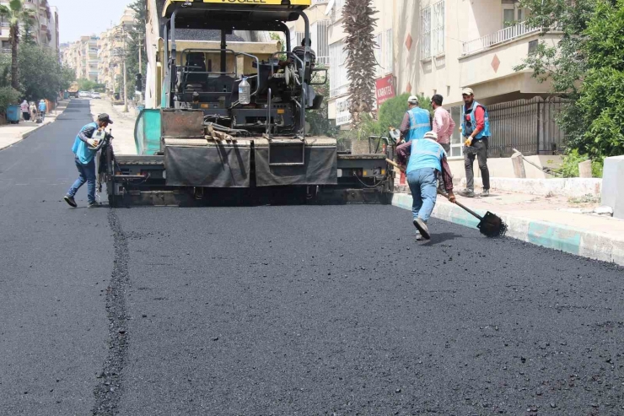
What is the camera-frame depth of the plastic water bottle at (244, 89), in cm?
1250.0
